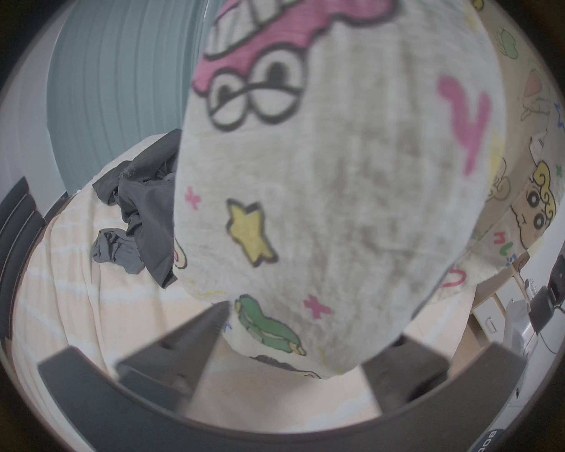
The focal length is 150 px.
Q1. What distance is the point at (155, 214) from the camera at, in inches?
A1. 5.5 in.

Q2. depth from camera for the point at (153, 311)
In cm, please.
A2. 11.9 cm.

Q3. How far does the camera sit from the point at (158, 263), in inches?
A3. 5.5 in.

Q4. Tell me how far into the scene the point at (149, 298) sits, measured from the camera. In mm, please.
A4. 128 mm.

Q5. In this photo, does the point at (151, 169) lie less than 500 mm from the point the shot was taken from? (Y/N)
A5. Y.

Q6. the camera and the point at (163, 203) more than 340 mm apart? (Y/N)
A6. N.

